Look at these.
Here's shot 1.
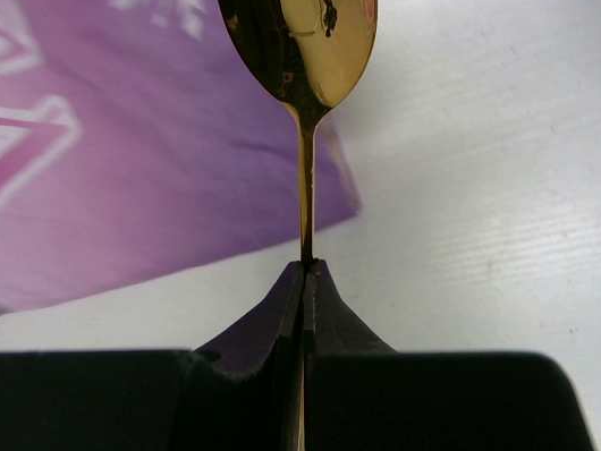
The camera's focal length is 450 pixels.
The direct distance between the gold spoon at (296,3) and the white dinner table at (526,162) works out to 14.4 centimeters.
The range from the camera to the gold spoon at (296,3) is 10.9 centimeters.
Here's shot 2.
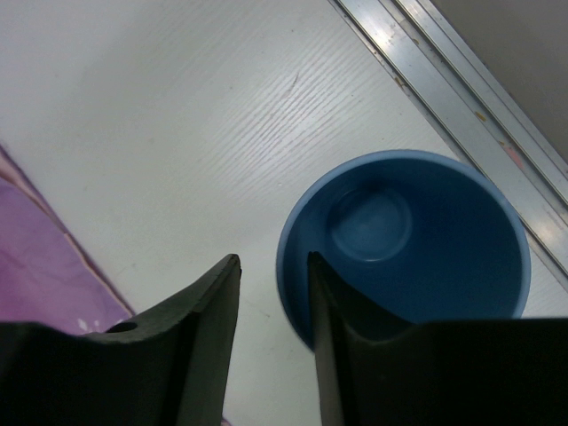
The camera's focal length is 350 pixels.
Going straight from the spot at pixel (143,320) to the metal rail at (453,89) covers 24.5 centimeters.
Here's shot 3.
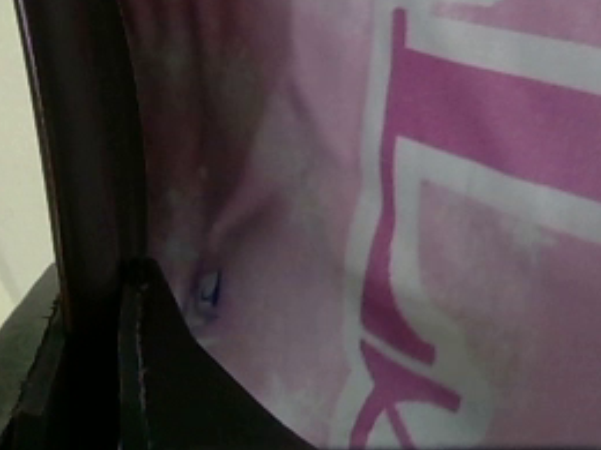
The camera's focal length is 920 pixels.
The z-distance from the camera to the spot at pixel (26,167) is 21.0 centimeters.
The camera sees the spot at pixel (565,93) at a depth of 12.2 centimeters.
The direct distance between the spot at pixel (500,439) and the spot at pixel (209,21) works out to 8.5 centimeters.
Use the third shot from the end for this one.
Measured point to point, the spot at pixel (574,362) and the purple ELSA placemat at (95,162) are 27.0 centimeters apart.
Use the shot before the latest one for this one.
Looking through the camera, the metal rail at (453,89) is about 24.0 centimeters away.
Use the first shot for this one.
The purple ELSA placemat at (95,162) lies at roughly 23.0 centimeters from the camera.
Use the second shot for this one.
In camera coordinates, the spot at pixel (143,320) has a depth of 8.0 centimeters.
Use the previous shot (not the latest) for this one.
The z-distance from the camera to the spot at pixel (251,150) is 25.7 centimeters.
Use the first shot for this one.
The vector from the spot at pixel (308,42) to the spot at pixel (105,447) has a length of 10.4 centimeters.
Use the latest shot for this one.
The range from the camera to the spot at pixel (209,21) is 16.6 centimeters.
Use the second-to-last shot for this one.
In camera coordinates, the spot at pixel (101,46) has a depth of 26.1 centimeters.
